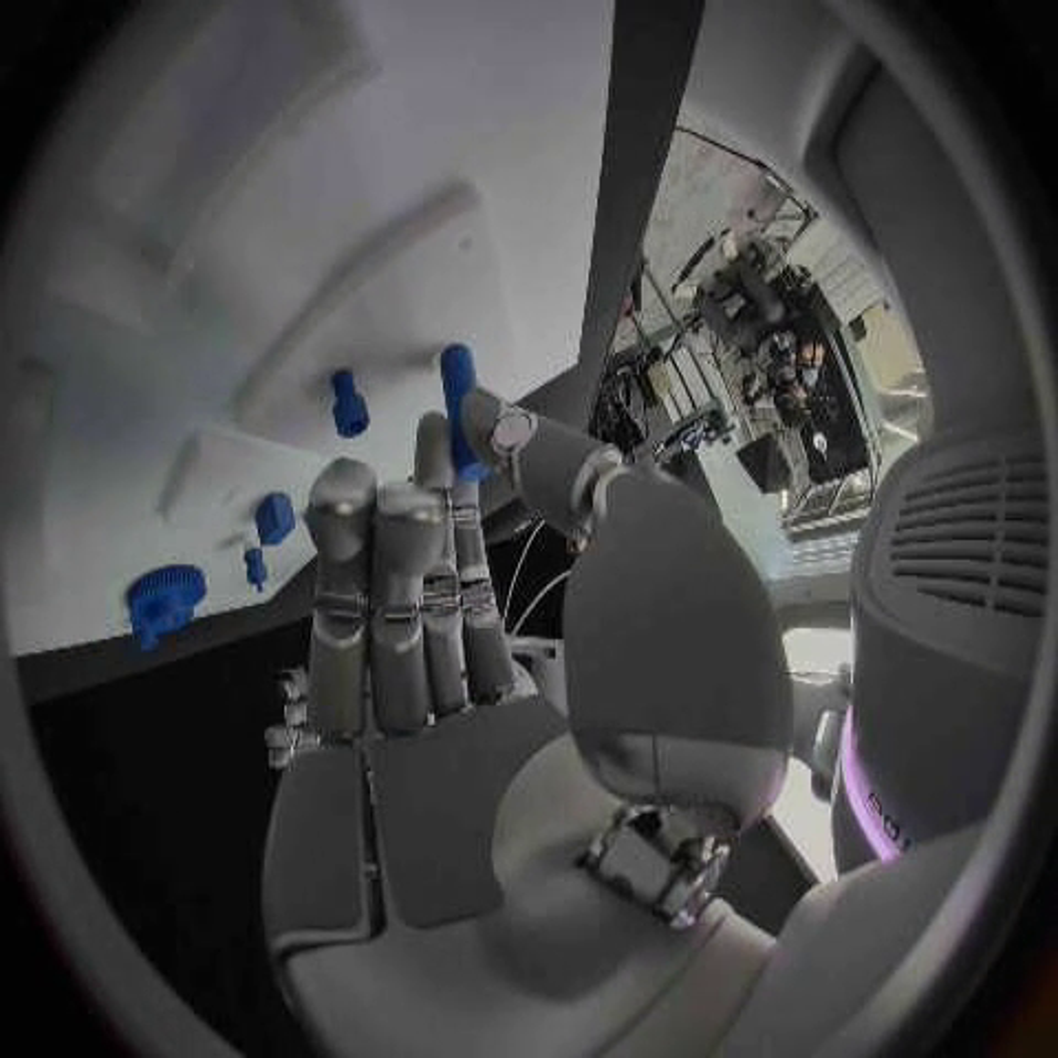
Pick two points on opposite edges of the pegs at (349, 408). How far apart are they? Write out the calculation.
Physical size ≈ 2.4 cm
Opposite edges: (340, 369), (356, 437)
Apparent size = √((356 − 340)² + (437 − 369)²) = 70 px
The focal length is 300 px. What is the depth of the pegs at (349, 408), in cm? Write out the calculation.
Depth = focal length × physical size ÷ apparent size = 300 × 2.4 ÷ 70 = 10.3 cm
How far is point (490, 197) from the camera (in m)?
0.07
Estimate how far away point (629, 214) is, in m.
0.11
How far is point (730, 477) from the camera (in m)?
2.80
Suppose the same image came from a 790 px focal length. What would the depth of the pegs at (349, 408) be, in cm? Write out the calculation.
Depth = focal length × physical size ÷ apparent size = 790 × 2.4 ÷ 70 = 27.1 cm
